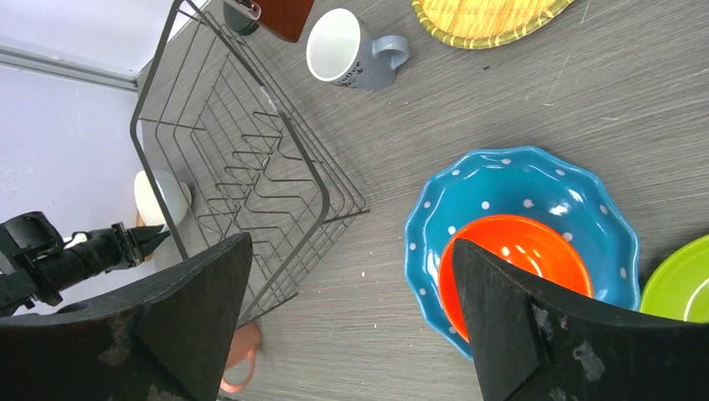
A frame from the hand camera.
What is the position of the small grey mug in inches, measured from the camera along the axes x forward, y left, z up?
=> (13.0, 0.1, 5.1)
